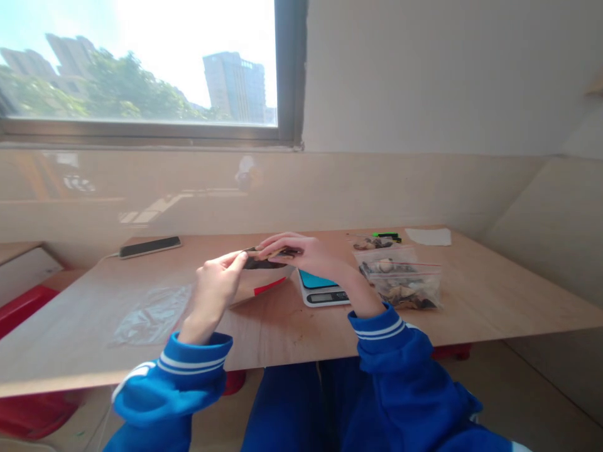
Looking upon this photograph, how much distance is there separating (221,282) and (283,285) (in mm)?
276

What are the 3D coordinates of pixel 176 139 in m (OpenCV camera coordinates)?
(-0.538, -0.493, 0.869)

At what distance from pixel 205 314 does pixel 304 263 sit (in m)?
0.139

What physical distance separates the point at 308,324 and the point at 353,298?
0.678ft

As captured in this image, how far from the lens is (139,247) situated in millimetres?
639

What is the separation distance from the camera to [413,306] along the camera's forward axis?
0.443m

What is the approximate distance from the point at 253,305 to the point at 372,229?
0.613 m

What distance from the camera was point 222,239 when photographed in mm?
702

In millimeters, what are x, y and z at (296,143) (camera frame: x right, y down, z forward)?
(-12, -319, 585)

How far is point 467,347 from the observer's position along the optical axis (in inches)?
32.36

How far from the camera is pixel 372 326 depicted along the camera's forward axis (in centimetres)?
23.7

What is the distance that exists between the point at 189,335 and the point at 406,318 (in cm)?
41.8

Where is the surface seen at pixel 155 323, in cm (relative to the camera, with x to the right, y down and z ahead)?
(-29.1, 26.1, 39.7)

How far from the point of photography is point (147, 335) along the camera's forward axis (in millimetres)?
370

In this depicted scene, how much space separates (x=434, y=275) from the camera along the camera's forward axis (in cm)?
48.8

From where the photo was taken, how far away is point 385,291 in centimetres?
45.9

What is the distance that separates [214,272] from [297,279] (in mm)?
293

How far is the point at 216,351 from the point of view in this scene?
8.45 inches
